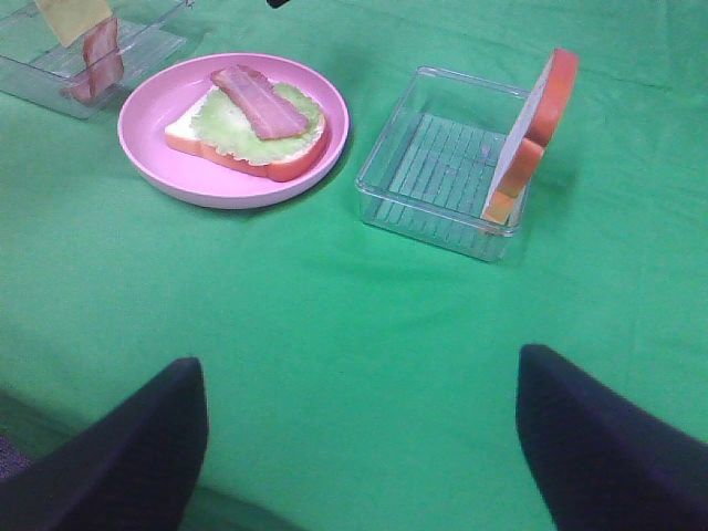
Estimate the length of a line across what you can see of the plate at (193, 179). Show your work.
True span ~ 20.2 cm
Edge pixels: (118, 130), (347, 130)
Apparent span = 347 - 118 = 229 px
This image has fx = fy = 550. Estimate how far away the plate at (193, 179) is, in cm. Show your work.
Depth = focal length * true span / apparent span = 550 * 20.2 / 229 = 48.5 cm
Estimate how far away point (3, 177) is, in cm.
47.9
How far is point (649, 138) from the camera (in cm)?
57.3
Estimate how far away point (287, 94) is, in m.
0.529
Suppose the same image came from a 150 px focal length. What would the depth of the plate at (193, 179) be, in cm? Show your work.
Depth = focal length * true span / apparent span = 150 * 20.2 / 229 = 13.2 cm
